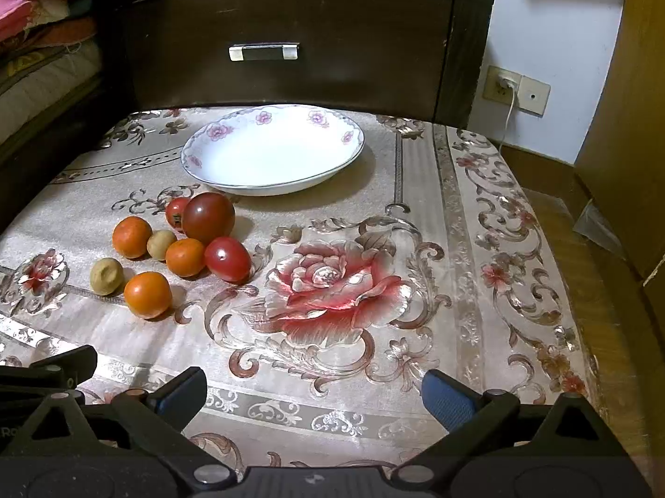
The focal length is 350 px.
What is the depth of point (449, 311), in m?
0.220
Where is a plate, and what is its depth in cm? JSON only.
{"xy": [276, 149], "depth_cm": 35.0}
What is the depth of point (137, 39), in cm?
35.4
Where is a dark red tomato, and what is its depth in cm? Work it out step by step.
Position in the image: (229, 261)
Endpoints: (214, 274), (242, 246)
Apparent size = √((242 − 214)² + (274 − 246)²) = 40 px
Physical size ≈ 2.8 cm
Depth = focal length × physical size / apparent size = 350 × 2.8 / 40 = 24.5 cm
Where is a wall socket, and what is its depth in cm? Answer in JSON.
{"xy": [534, 92], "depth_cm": 61.9}
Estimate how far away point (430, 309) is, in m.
0.222
